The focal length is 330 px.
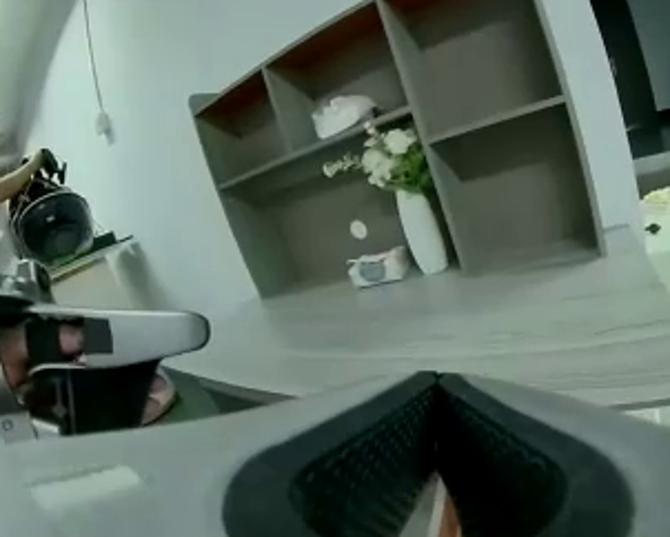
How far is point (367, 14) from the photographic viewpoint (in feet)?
1.702

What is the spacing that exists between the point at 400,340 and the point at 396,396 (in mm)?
415

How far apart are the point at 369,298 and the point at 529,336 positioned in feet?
1.253

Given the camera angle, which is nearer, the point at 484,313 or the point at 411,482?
the point at 411,482

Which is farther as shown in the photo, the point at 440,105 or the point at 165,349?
the point at 440,105

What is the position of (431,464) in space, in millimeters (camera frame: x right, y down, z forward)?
(30, 70, 109)

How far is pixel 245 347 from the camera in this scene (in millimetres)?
729

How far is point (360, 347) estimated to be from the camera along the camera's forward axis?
1.763 feet

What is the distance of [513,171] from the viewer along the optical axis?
0.560 m

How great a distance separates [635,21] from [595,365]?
379.6cm

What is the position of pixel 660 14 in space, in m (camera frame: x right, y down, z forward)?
(2.914, -2.384, 1.587)

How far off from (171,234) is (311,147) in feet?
3.280

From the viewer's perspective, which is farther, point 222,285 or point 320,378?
point 222,285

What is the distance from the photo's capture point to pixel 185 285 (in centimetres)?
154.3

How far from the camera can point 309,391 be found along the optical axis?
18.95 inches

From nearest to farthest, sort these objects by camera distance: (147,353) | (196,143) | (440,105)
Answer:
(147,353) < (440,105) < (196,143)

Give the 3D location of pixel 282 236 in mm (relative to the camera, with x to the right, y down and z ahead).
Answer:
(-155, -92, 1023)

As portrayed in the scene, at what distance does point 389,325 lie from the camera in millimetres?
563

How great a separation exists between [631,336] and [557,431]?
332mm

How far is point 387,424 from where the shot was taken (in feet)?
0.291

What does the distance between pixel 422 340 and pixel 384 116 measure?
0.383 metres

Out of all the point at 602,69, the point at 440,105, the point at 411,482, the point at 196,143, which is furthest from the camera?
the point at 196,143

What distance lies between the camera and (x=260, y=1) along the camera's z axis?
28.98 inches
